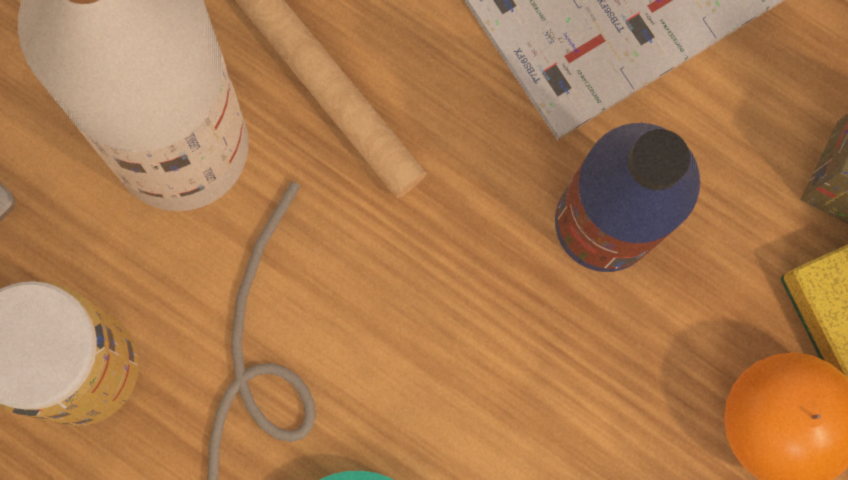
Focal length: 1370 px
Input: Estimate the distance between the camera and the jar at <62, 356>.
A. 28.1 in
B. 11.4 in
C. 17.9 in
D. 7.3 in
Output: A
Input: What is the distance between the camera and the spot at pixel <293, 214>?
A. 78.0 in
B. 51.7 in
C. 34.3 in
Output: C
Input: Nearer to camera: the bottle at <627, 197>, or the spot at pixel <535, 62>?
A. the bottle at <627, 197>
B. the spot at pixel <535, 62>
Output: A
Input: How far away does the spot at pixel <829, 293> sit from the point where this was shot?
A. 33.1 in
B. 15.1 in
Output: A
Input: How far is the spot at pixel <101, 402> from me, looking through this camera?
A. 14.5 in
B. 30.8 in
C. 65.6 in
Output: B
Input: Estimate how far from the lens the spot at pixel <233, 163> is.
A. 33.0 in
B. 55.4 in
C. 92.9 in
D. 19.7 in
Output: A
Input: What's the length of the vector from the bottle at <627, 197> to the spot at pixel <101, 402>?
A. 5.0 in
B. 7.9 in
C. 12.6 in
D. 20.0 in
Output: C
